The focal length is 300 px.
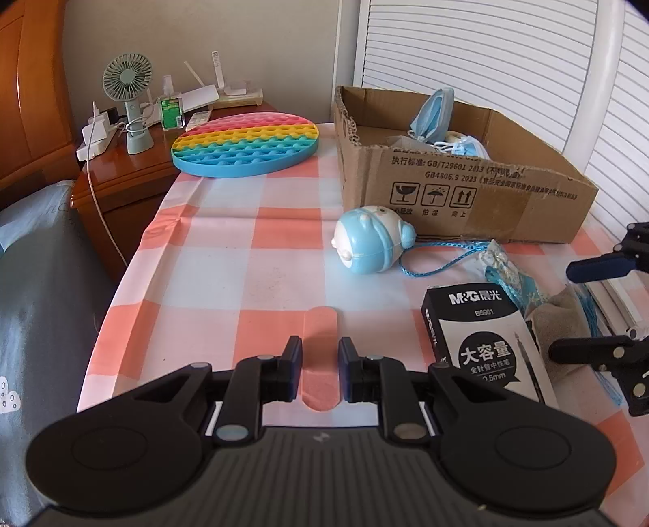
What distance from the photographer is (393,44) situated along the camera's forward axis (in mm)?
657

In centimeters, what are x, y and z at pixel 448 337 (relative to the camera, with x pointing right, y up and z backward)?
(7.1, -3.6, -15.4)

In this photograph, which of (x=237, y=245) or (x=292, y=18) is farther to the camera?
(x=292, y=18)

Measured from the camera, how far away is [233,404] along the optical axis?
0.239 ft

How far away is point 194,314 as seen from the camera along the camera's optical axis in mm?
182

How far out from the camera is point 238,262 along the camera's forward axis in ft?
0.71

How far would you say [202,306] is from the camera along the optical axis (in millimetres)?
187

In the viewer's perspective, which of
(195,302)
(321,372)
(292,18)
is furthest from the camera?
(292,18)

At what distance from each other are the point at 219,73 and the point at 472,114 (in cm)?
62.8

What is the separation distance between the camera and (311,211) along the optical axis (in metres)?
0.26

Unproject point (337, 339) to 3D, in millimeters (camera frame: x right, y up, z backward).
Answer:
(10, -39, -173)

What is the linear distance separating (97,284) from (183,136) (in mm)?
347

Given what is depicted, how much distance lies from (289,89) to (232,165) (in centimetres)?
72.9

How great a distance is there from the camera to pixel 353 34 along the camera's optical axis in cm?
75.5

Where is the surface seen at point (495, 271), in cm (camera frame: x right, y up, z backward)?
(12.0, 0.0, -18.2)

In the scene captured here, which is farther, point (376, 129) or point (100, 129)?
point (100, 129)

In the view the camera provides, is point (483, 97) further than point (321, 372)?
Yes

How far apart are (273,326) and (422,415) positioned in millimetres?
128

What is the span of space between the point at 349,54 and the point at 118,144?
756 mm

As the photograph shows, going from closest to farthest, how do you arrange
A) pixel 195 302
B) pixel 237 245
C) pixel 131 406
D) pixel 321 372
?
pixel 131 406 < pixel 321 372 < pixel 195 302 < pixel 237 245

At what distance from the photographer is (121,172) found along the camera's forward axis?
44.0cm

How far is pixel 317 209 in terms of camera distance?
10.48 inches

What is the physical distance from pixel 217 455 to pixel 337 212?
236mm
